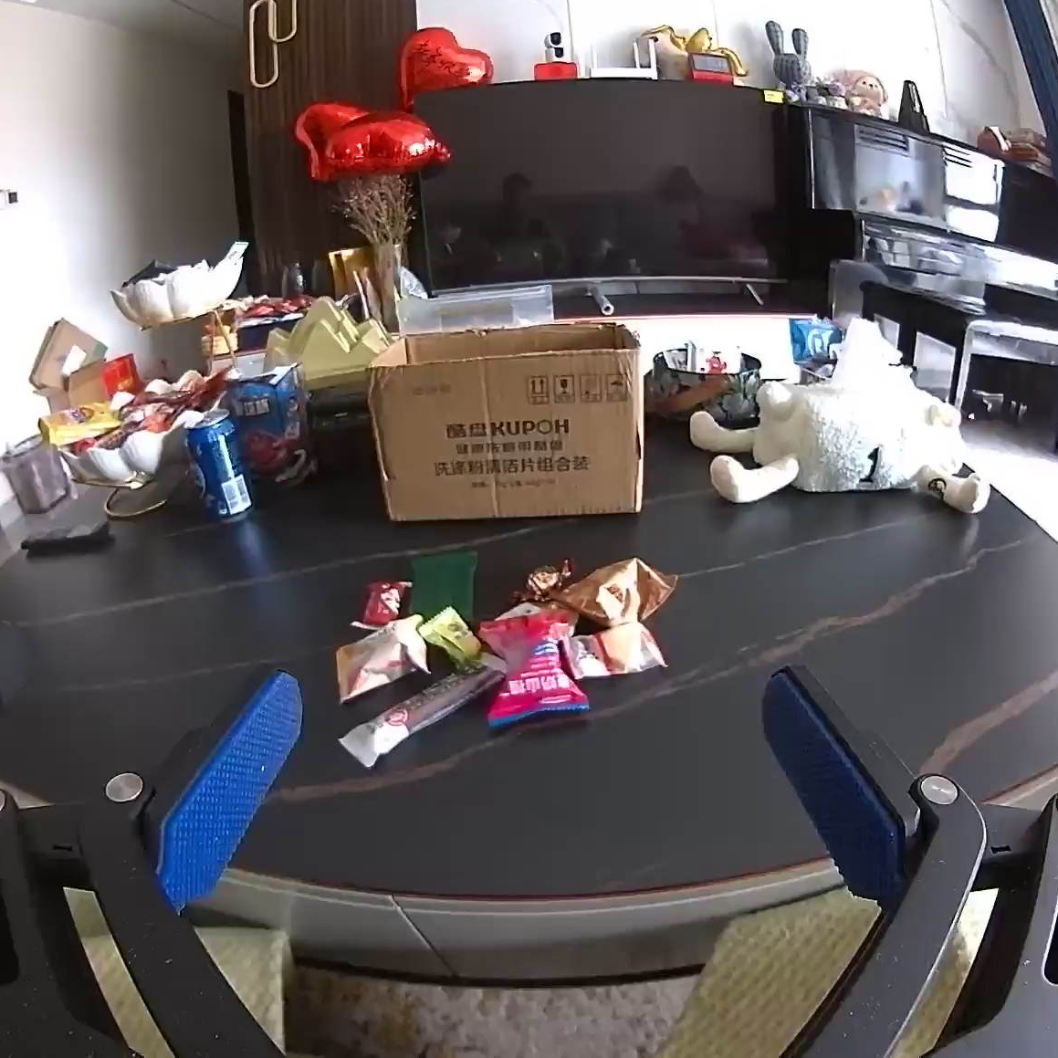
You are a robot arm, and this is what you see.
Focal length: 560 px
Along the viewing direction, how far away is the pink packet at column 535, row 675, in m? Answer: The pink packet at column 535, row 675 sits about 0.318 m away.
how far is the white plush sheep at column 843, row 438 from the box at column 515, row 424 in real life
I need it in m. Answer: Roughly 0.321 m in a straight line.
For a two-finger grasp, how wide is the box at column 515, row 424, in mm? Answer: roughly 231 mm
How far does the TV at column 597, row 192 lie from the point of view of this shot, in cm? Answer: Maybe 163.4 cm.
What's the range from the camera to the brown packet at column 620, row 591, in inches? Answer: I'd estimate 14.5 in.
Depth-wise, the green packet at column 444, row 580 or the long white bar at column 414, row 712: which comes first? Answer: The nearer one is the long white bar.
